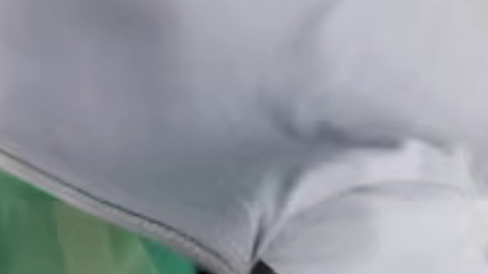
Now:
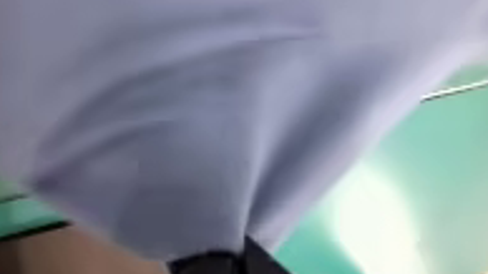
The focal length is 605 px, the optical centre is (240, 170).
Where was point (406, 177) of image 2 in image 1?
out of view
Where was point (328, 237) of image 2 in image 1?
out of view
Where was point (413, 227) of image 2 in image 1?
out of view
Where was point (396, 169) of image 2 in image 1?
out of view
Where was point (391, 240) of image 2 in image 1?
out of view
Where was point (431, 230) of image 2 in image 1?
out of view
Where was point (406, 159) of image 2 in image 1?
out of view
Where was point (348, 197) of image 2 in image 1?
out of view
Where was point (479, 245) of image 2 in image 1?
out of view
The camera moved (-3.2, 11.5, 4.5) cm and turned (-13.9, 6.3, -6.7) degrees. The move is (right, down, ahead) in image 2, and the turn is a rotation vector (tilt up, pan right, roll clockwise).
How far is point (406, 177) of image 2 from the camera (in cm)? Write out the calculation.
In image 1: out of view, so can't triangulate
Estimated depth ≈ 39.8 cm
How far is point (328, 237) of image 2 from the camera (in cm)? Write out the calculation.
In image 1: out of view, so can't triangulate
Estimated depth ≈ 39.2 cm
